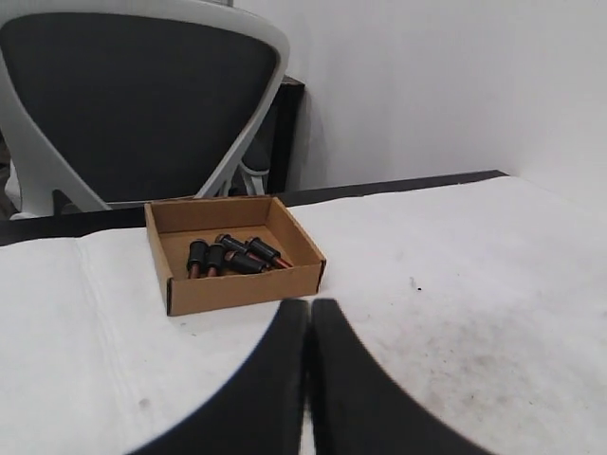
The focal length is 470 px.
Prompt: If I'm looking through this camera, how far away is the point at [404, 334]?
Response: 0.437 meters, roughly.

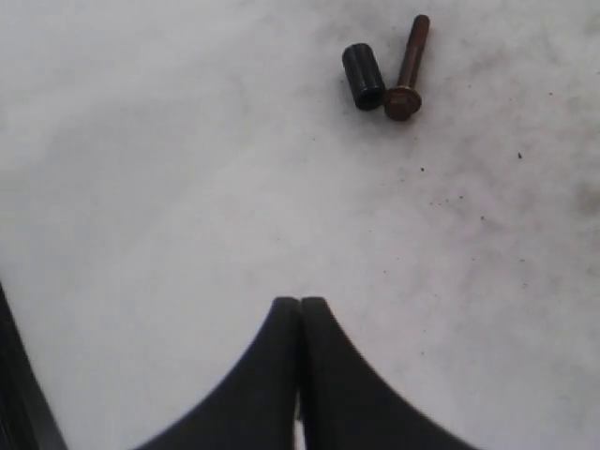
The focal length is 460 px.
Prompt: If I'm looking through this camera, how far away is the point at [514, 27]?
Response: 0.269 meters, roughly.

